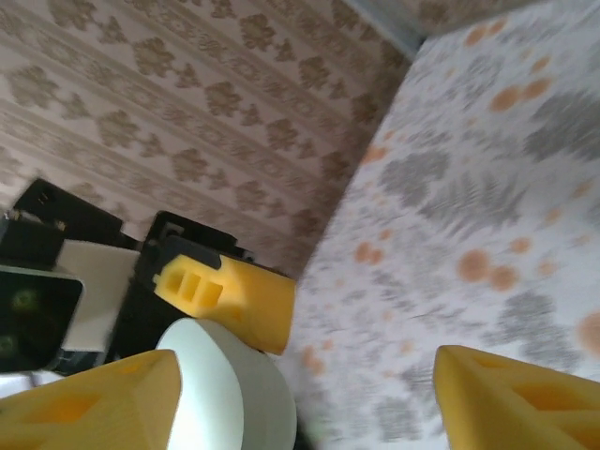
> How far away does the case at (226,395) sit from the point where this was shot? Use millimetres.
99
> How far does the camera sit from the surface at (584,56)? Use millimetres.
419
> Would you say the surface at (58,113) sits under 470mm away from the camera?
no
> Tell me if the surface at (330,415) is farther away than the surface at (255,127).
no
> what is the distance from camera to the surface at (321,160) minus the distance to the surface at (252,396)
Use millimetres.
698
